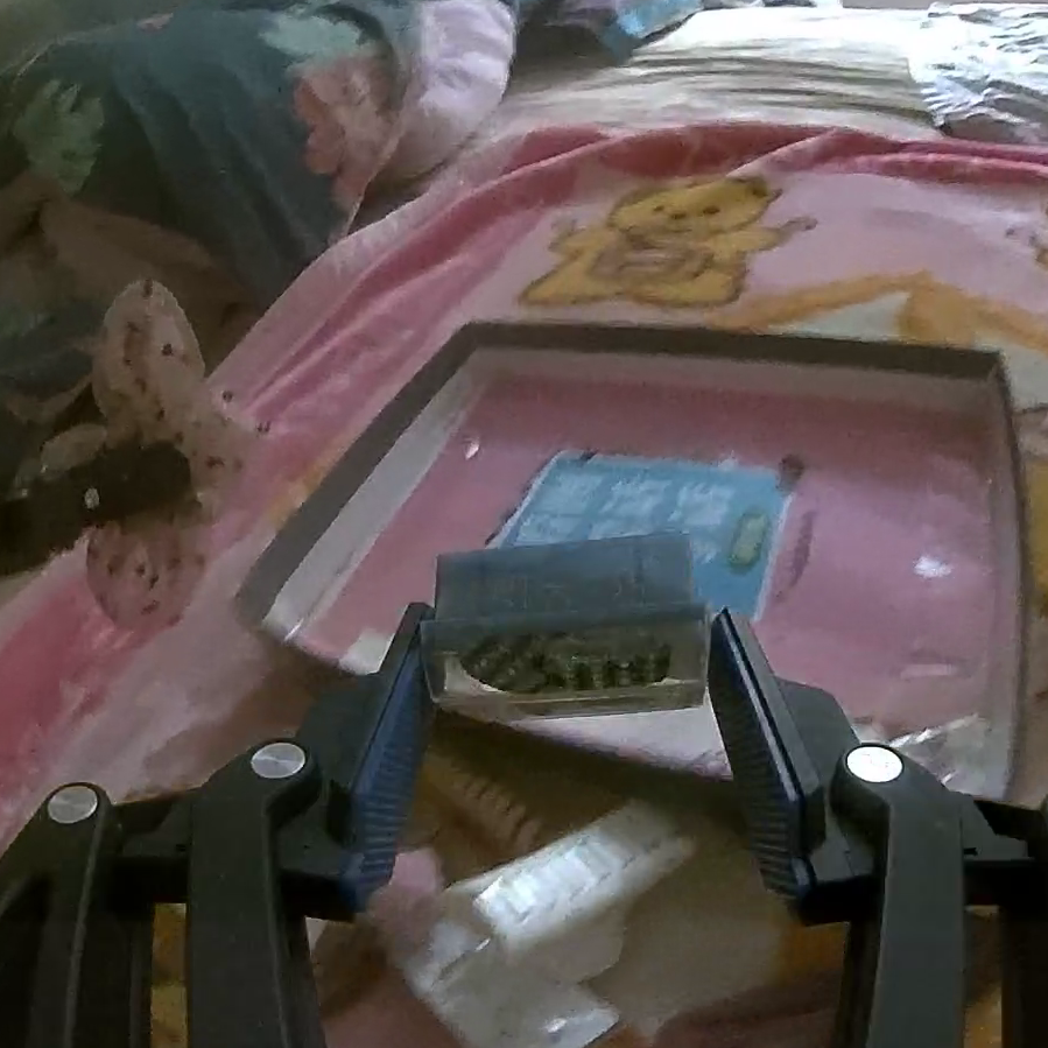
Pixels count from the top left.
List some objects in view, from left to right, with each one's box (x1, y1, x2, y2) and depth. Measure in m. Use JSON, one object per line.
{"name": "white plastic package", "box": [442, 802, 696, 983], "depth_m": 0.163}
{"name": "blue card", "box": [491, 451, 788, 618], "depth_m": 0.307}

